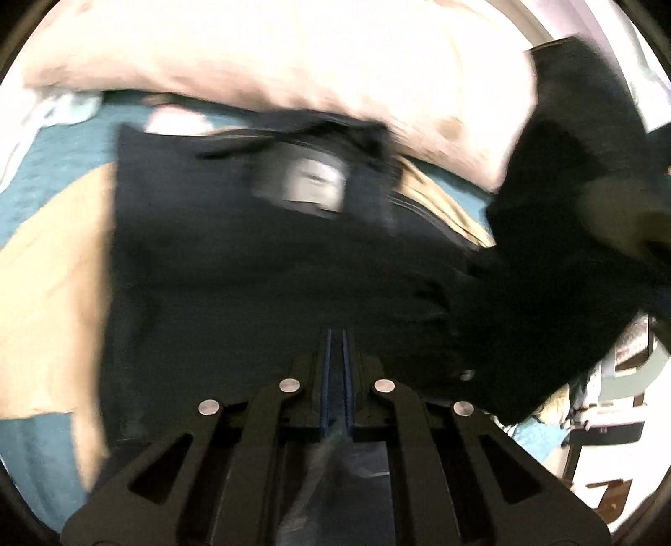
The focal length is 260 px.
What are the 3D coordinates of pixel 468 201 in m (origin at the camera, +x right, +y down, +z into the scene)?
(0.206, -0.114, 0.356)

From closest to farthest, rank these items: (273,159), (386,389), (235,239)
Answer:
(386,389) → (235,239) → (273,159)

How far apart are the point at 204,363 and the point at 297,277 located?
0.309 ft

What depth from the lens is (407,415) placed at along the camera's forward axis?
6.4cm

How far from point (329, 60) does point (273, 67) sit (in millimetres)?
51

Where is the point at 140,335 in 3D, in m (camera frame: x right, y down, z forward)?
(-0.134, 0.042, 0.136)

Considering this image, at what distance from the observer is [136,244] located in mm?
146

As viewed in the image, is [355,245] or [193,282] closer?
[193,282]

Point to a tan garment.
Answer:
[50, 273]

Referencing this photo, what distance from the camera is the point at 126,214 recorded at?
0.479 ft

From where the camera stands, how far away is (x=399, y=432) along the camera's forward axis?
0.057 metres

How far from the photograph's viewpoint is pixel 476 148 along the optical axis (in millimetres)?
248

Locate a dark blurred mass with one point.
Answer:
(565, 209)

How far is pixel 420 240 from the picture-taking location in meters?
0.266

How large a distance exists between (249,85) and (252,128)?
5.9cm

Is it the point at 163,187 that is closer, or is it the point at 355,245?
the point at 163,187

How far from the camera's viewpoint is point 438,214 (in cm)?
29.7

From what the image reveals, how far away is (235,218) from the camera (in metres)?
0.187

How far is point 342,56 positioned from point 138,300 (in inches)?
10.19
